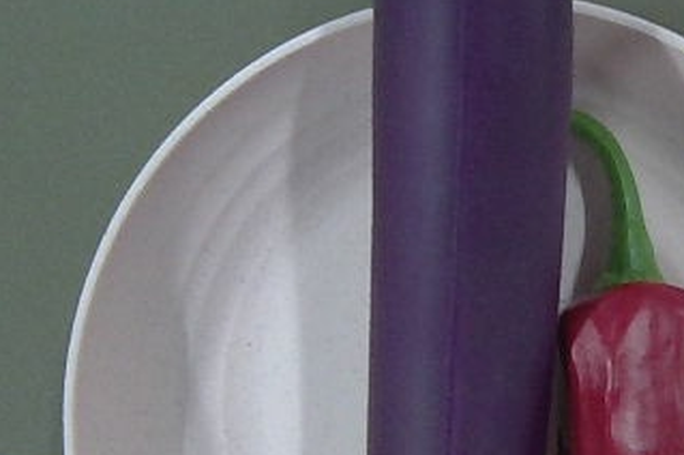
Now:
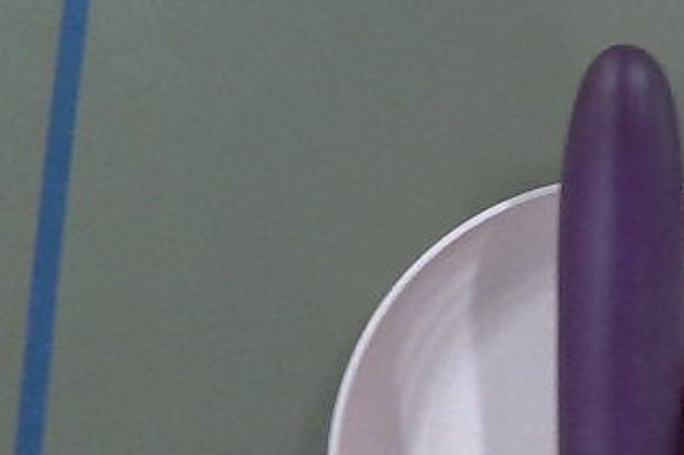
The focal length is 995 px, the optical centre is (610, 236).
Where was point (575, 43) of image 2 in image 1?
out of view
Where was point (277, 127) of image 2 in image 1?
out of view
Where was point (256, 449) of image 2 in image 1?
[1, 360]
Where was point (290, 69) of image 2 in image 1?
out of view
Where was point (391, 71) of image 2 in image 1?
out of view
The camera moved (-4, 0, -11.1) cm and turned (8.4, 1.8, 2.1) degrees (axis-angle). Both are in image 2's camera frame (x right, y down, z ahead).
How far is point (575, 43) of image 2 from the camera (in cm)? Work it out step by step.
Match in image 1: out of view, so can't triangulate
Depth ≈ 37.9 cm
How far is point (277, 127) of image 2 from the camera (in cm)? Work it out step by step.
Match in image 1: out of view, so can't triangulate
Depth ≈ 37.9 cm
